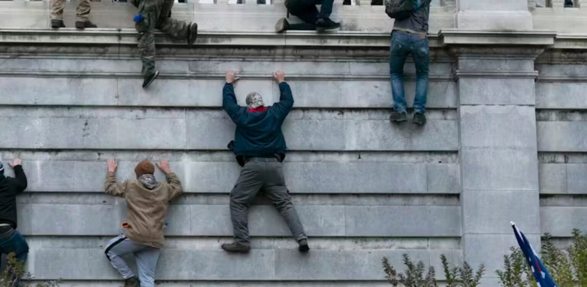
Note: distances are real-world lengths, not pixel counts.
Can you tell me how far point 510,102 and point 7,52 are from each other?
280 inches

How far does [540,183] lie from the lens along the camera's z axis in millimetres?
28747

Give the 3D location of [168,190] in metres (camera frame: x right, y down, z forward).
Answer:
(-1.71, 0.65, 27.73)

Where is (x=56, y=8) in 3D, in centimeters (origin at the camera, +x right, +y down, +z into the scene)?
(-330, -188, 2812)

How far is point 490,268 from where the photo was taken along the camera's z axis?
2809cm

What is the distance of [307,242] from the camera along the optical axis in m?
28.0

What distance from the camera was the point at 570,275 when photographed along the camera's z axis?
25.9m

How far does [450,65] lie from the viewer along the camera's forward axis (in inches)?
1139

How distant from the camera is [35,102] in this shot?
28058 millimetres

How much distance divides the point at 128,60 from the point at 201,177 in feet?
6.42

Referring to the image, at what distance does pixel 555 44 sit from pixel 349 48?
295 cm

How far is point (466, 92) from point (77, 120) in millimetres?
5494

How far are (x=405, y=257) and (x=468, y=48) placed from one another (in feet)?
10.5

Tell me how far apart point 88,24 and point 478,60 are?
5.54 metres

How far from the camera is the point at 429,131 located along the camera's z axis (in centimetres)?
2866

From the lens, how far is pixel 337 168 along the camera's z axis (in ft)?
93.2

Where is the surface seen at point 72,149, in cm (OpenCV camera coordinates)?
(-306, 8, 2798)

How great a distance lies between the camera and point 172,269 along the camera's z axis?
27.7 m
